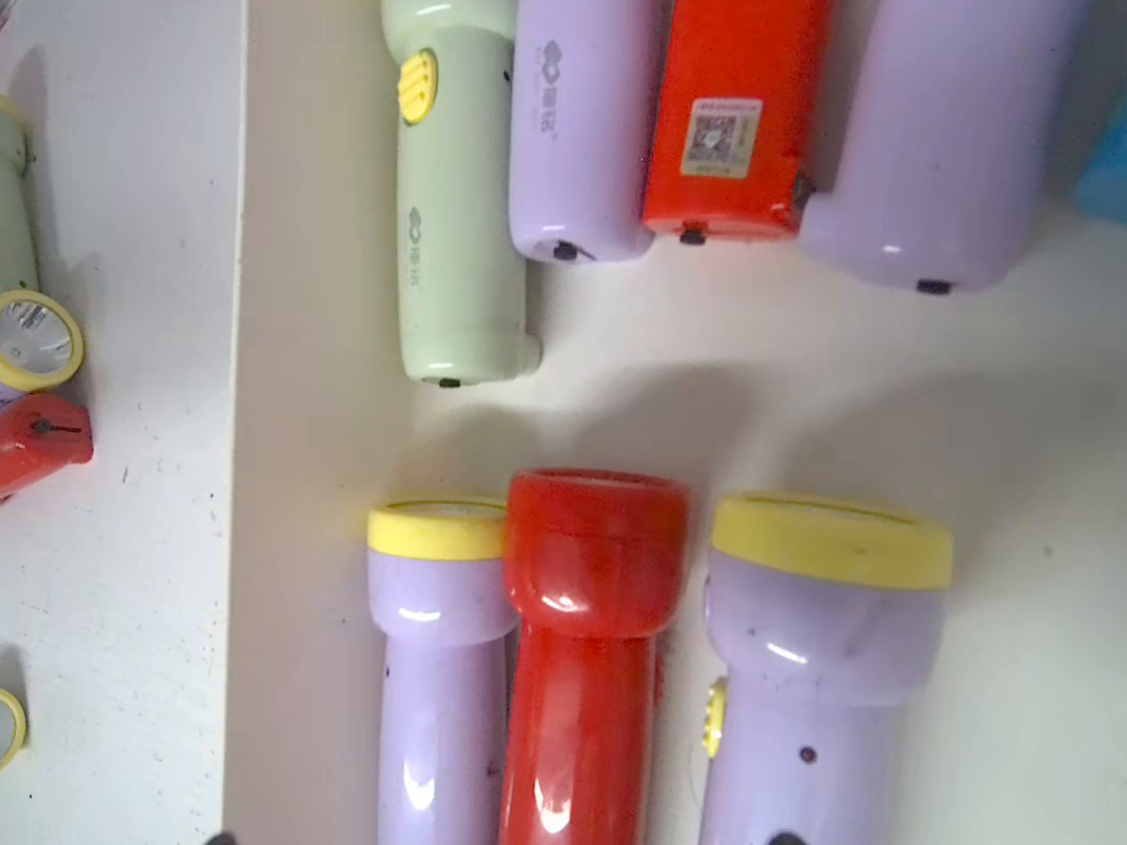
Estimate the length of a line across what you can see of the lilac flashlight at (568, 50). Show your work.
Real span ≈ 3.5 cm
Edges: (515, 50), (659, 52)
Apparent span = √((659 − 515)² + (52 − 50)²) = 144 px
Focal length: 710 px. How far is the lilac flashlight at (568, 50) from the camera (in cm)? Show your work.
Depth = focal length × real span / apparent span = 710 × 3.5 / 144 = 17.3 cm
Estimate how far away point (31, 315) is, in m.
0.342
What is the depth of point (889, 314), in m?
0.165
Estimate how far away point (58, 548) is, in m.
0.374
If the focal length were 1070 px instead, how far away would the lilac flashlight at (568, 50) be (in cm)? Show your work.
Depth = focal length × real span / apparent span = 1070 × 3.5 / 144 = 26.0 cm
